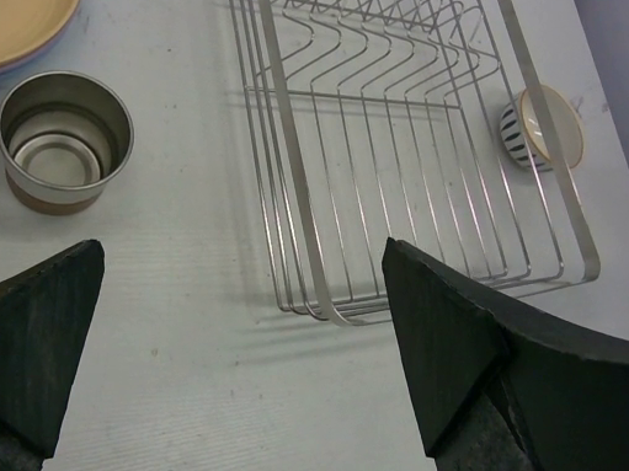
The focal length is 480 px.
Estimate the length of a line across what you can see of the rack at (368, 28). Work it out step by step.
True size ≈ 29.4 cm
Edges: (248, 117), (533, 68)
Size in pixels = √((533 - 248)² + (117 - 68)²) = 289 px
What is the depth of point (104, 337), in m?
0.335
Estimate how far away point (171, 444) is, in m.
0.335
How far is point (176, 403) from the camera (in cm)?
34.4
